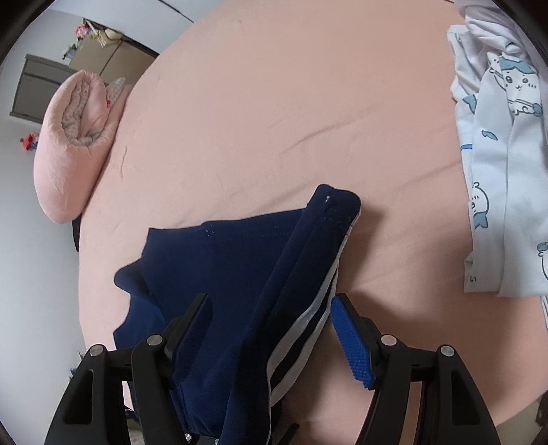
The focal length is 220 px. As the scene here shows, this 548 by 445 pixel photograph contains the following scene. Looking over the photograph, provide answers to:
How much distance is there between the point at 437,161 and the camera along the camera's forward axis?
10.4cm

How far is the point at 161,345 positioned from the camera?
6.4 centimetres

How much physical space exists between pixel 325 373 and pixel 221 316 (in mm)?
91

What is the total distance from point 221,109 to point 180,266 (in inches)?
7.48

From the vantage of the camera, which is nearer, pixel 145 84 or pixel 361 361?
pixel 361 361

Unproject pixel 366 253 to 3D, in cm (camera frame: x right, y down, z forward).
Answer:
(5.5, 1.8, 12.0)

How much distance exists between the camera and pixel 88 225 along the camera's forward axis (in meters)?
0.64

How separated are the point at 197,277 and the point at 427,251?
0.17m

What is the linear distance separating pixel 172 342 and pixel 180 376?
0.044ft

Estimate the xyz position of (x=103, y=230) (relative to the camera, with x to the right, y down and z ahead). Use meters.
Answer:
(-0.450, 0.011, 0.452)

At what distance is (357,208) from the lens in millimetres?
118

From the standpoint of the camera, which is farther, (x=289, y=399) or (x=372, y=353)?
(x=289, y=399)

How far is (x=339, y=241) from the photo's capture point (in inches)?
4.56

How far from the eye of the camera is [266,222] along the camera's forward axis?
16.1cm

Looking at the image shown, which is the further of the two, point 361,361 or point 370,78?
point 370,78

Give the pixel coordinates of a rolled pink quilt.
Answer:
[73, 142]

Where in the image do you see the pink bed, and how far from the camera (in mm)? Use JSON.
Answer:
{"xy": [274, 100], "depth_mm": 193}

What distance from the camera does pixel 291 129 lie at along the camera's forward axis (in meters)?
0.17

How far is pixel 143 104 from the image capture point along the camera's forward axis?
0.51 meters
